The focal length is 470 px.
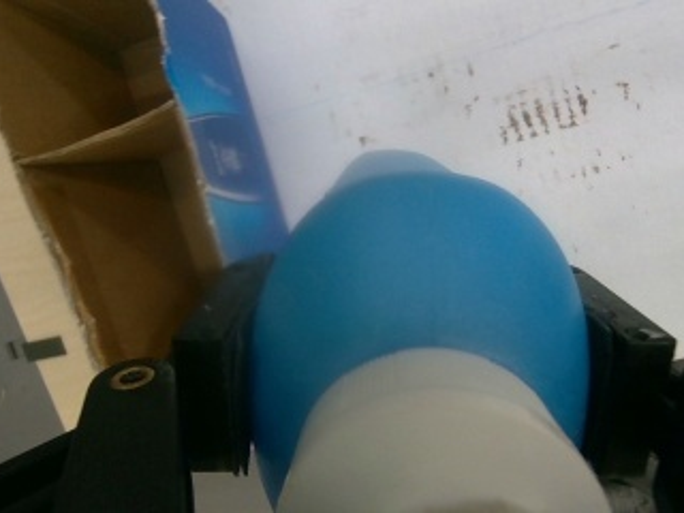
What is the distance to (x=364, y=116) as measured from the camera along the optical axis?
38.9 centimetres

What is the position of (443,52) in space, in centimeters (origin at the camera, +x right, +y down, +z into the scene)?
(8.2, -16.5, 37.4)

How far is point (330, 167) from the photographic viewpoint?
1.315 ft

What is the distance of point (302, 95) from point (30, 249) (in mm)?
309

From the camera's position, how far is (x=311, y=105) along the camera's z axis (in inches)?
15.41

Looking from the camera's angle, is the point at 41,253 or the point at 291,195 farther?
the point at 41,253

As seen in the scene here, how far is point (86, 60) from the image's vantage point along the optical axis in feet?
1.13

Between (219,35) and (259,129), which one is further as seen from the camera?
(259,129)

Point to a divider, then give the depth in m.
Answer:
(99,144), 0.259 m

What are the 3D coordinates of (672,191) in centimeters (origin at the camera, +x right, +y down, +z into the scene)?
(27.5, -5.4, 37.8)

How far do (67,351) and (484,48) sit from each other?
49.1 centimetres

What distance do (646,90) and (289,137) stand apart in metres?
0.29

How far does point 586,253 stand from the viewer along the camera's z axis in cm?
39.5

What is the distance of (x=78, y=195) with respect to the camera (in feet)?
0.96

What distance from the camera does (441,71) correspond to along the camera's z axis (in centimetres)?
37.7

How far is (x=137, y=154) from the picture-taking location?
1.108 feet

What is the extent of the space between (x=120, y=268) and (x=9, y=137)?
101 mm

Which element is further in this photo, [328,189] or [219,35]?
[328,189]
